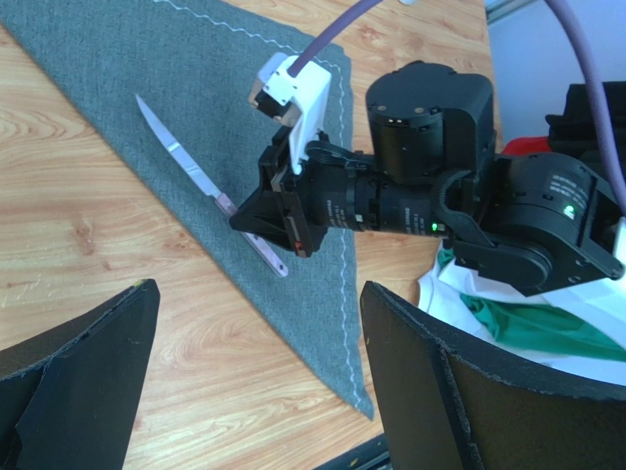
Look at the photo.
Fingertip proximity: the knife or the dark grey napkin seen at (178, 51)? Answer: The knife
